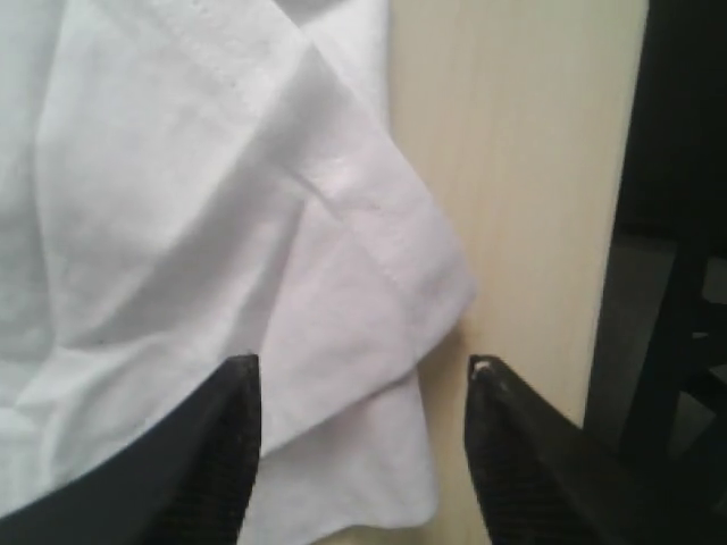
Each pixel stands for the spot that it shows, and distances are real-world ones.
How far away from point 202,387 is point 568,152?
113mm

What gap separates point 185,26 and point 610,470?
0.137 meters

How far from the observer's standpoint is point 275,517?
17.3cm

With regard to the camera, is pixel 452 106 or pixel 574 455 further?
pixel 452 106

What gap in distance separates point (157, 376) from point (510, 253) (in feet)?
0.355

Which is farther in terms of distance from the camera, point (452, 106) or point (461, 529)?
point (461, 529)

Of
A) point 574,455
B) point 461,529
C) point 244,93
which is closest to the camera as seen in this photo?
point 574,455

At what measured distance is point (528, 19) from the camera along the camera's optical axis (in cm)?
14.7

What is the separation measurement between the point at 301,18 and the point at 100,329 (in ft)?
0.339

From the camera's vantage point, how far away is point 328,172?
15.1cm

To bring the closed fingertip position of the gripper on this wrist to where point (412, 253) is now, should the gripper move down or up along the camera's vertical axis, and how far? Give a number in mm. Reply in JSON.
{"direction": "up", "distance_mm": 30}

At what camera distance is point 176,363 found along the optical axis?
0.163 meters

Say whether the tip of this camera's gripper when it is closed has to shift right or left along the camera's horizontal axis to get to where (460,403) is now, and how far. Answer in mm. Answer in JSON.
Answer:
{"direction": "right", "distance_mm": 28}

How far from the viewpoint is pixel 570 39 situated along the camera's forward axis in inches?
5.83

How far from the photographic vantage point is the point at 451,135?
153 mm

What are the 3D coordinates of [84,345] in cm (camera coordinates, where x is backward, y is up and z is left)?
(-16.3, -2.8, 8.0)

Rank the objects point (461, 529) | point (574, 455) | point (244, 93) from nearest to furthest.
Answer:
point (574, 455) < point (244, 93) < point (461, 529)

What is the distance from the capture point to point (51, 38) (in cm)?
14.5

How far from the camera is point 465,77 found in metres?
0.150

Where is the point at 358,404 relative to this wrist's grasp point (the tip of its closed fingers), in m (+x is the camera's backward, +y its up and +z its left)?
(-0.043, -0.014, 0.003)

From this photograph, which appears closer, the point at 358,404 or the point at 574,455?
the point at 574,455

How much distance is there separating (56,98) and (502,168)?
0.121 m

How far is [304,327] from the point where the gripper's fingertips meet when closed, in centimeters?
4.4

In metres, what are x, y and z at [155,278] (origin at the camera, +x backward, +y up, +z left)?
(-0.158, -0.009, 0.058)

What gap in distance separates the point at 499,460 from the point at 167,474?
55 mm

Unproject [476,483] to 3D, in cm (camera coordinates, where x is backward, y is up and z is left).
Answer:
(-11.1, -4.6, -2.3)

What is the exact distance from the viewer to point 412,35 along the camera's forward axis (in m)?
0.148
